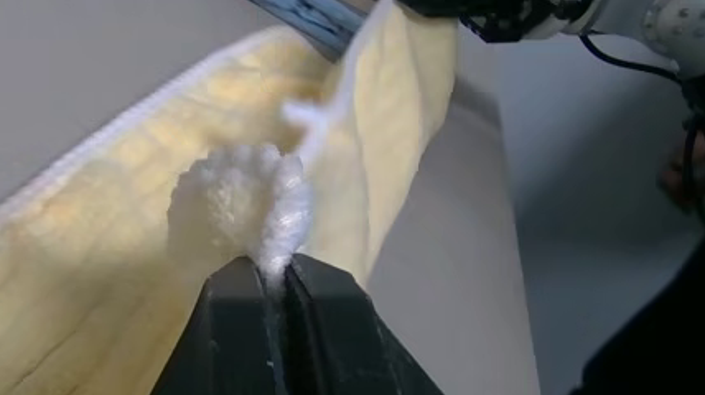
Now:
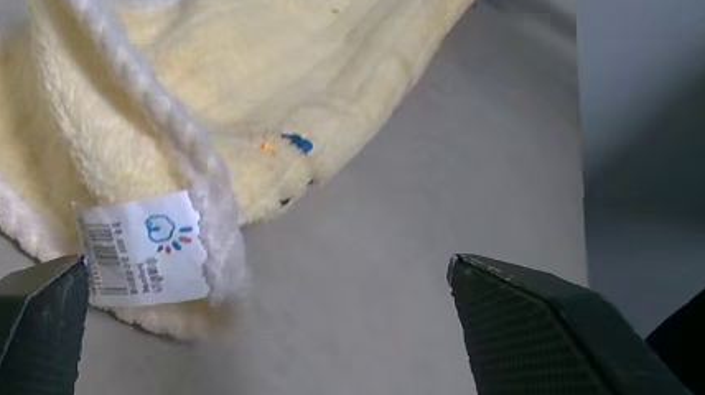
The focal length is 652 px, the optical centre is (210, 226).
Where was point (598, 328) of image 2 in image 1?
on the gripper
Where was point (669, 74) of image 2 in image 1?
[579, 117]
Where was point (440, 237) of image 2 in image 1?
hidden
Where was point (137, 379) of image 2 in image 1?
out of view
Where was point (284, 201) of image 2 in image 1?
out of view
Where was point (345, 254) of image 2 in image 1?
out of view
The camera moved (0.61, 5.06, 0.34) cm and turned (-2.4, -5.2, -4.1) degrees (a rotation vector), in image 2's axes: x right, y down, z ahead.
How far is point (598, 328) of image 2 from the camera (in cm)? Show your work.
Same point in image 1: it moves with the camera, so can't triangulate
Estimated depth ≈ 7.1 cm
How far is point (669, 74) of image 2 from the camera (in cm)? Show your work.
Same point in image 1: (579, 117)
Lens distortion: too large to triangulate
Estimated depth ≈ 84.3 cm
